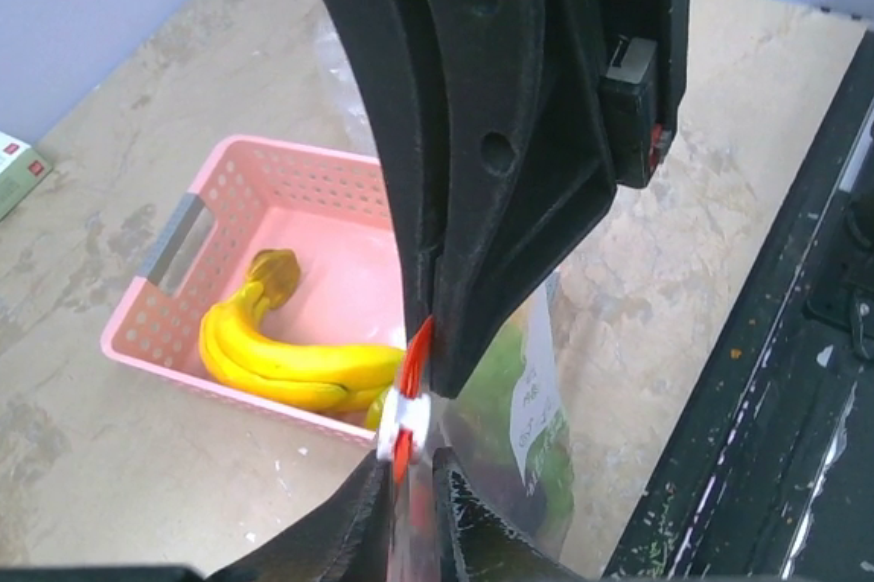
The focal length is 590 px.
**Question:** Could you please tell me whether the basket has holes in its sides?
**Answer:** Yes, it does.

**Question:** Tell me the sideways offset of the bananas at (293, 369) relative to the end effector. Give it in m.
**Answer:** left by 0.093

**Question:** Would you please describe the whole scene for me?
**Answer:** A pink basket holding yellow bananas sits on a mottled, stone-look surface. In front of it, black gripper parts meet at a red and white piece at the top of a clear plastic bag with green contents. A dark, scuffed edge runs along the right side, and part of a green and white box shows at the left.

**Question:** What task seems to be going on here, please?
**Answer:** Black gripper arms seem to be handling the top of a clear plastic bag, perhaps to open or close it.

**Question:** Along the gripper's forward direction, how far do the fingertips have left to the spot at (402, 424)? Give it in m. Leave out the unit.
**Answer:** 0.009

